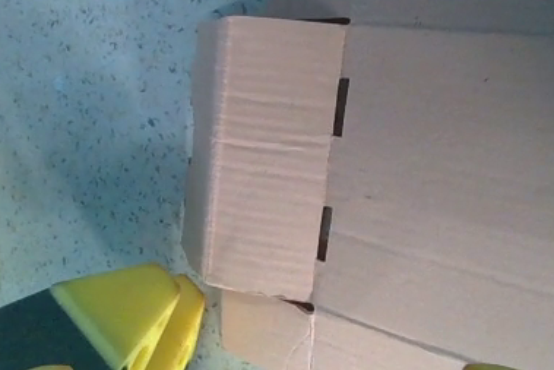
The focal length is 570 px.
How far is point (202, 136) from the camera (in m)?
0.22
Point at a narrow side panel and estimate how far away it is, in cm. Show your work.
Pixel: (263, 155)
Edges: (241, 291), (273, 20)
Apparent span = √((273 - 241)² + (291 - 20)²) = 273 px
Actual span ≈ 10.0 cm
Distance = focal length × actual span / apparent span = 570 × 10.0 / 273 = 20.9 cm
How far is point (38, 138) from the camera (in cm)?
31.5
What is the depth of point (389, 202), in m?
0.20
